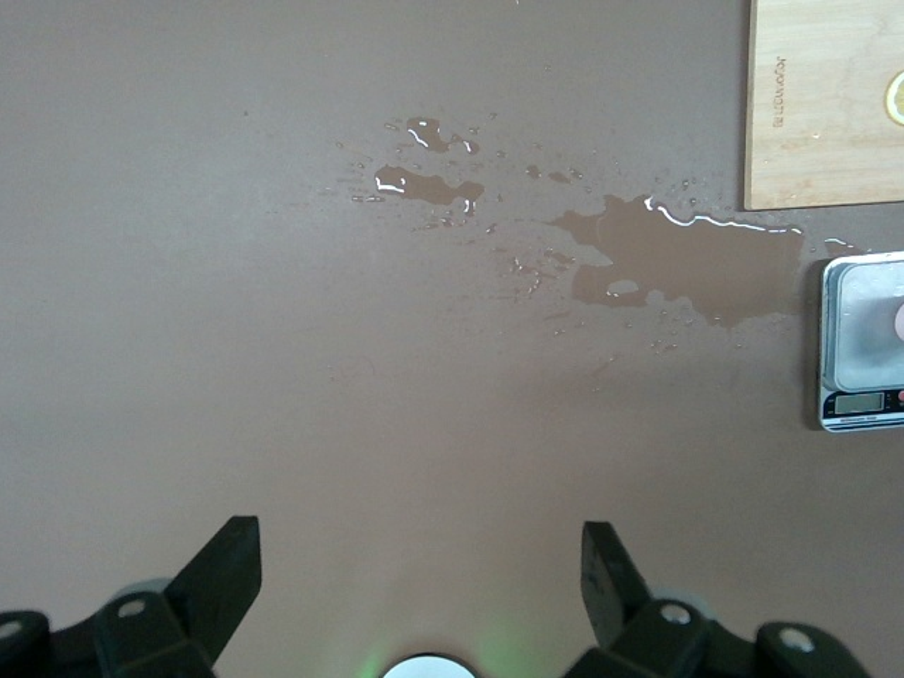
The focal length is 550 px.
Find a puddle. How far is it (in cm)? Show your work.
Position in the image: (400, 182)
Edge pixels: (376, 174), (475, 200)
Span in the image = √((475 - 376)² + (200 - 174)²) = 102 px
Real span ≈ 11.3 cm
Distance from the camera = focal length · real span / span in the image = 550 · 11.3 / 102 = 60.9 cm
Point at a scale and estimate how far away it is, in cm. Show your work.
Position in the image: (862, 356)
Edge pixels: (860, 256), (860, 428)
Span in the image = 428 - 256 = 172 px
Real span ≈ 20.2 cm
Distance from the camera = focal length · real span / span in the image = 550 · 20.2 / 172 = 64.6 cm
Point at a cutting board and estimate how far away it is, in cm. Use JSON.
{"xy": [827, 57], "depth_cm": 56.9}
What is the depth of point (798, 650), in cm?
9.2
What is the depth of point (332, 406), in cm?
66.0
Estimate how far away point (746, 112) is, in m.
0.585
